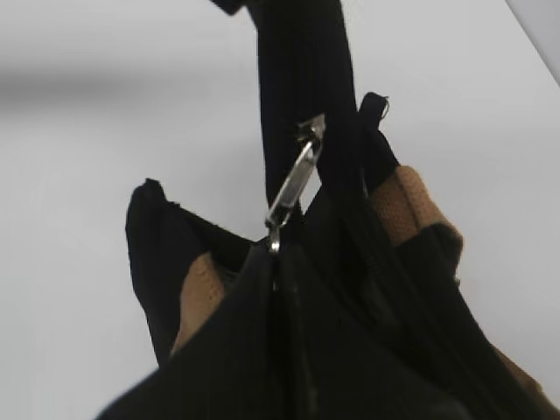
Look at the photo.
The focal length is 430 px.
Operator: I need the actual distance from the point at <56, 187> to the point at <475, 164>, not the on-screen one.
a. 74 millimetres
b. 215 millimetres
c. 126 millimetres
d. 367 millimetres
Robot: d
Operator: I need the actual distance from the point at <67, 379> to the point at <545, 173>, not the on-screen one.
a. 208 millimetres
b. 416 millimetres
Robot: b
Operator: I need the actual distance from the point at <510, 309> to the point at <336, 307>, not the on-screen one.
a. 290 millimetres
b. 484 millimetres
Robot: a
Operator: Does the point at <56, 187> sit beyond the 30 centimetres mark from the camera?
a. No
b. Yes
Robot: b
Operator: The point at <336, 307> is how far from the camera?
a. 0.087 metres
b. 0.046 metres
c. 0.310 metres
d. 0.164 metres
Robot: a
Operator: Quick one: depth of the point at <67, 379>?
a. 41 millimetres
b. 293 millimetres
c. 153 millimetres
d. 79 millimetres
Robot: b
